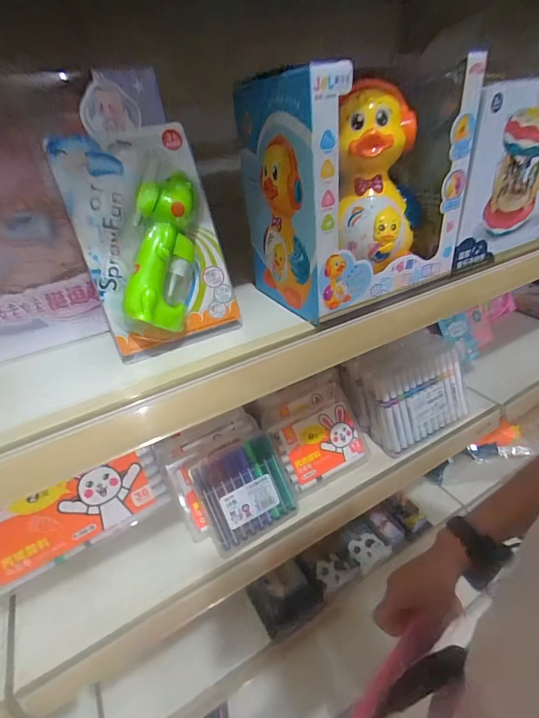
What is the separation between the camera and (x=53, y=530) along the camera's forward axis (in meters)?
0.571

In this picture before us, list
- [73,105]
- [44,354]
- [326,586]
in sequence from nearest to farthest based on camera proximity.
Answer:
[73,105], [44,354], [326,586]

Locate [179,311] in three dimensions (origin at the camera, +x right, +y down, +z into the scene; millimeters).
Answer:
(-91, -48, 380)

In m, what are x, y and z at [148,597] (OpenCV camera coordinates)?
(-0.176, 0.348, 0.545)

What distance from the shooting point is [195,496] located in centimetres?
57.3

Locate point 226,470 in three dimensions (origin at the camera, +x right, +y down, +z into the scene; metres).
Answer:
(-0.066, 0.173, 0.577)

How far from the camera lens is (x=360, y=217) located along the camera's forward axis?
0.417m

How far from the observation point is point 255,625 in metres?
0.917

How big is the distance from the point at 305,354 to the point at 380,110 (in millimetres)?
253

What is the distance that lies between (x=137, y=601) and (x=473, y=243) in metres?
0.668

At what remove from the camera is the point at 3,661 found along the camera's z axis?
485 millimetres

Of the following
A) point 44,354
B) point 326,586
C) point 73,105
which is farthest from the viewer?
point 326,586

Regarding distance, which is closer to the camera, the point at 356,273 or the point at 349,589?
the point at 356,273

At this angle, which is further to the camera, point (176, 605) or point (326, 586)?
point (326, 586)

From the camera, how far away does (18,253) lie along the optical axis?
0.412 m

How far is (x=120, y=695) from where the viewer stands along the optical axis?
2.524ft

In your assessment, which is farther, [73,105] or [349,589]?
[349,589]

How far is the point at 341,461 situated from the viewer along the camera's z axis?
2.174 feet

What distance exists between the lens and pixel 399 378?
676mm

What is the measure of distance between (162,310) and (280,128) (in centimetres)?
19.3

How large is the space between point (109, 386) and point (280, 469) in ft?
0.978

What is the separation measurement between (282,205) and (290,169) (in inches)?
1.45

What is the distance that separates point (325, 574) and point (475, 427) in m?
0.467
